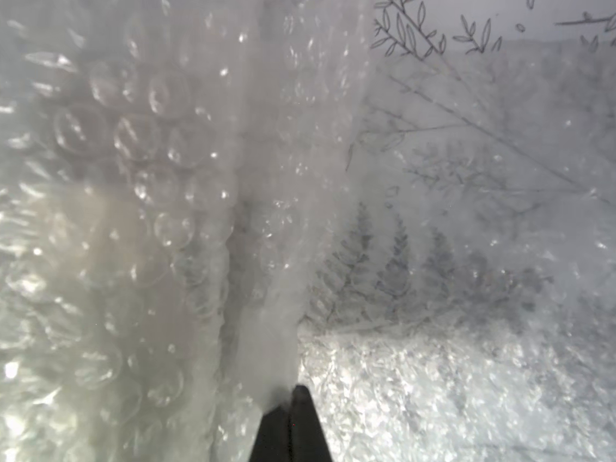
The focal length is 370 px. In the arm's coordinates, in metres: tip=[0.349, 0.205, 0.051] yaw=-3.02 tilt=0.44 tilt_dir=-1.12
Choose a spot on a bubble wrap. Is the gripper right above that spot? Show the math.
Bubble wrap: at (550, 338)
Where the gripper would land: (302, 345)
Error right in the picture ≈ 0.082 m
Error up in the picture ≈ 0.007 m
Picture right, in the arm's axes = (cos(yaw), sin(yaw)) = (cos(-3.02), sin(-3.02)) = (-0.993, -0.121)
Picture up, in the arm's axes = (-sin(yaw), cos(yaw)) = (0.121, -0.993)
Move = error right × picture right + error up × picture up = 0.082 × (-0.993, -0.121) + 0.007 × (0.121, -0.993) = (-0.081, -0.017) m
Target = tip + move = (0.349, 0.205) + (-0.081, -0.017) = (0.268, 0.188) m
Length of the move = √((-0.081)² + (-0.017)²) = 0.083 m
Lined up (within 0.02 m)? 0.083 ≥ 0.02, so no
